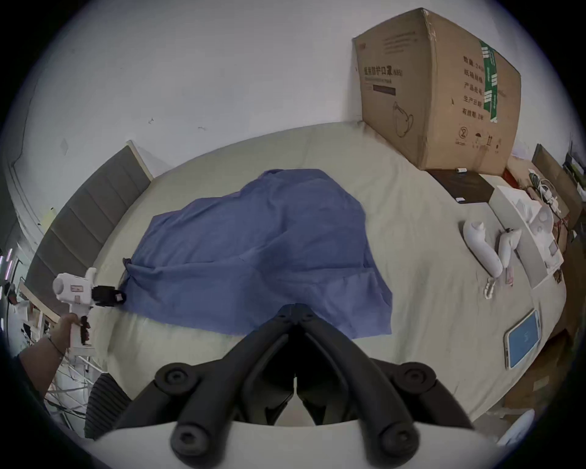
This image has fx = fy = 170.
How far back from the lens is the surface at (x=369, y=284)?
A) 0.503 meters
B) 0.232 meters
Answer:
B
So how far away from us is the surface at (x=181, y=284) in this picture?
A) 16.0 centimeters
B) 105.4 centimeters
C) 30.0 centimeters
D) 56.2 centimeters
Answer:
C
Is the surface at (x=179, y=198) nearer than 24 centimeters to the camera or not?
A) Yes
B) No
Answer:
B
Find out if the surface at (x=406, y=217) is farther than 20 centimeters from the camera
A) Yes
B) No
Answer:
A
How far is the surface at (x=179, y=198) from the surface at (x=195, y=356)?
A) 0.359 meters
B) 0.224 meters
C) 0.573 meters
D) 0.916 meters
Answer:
C
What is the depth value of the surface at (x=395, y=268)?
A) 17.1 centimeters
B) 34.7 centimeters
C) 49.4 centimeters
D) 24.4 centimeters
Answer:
D
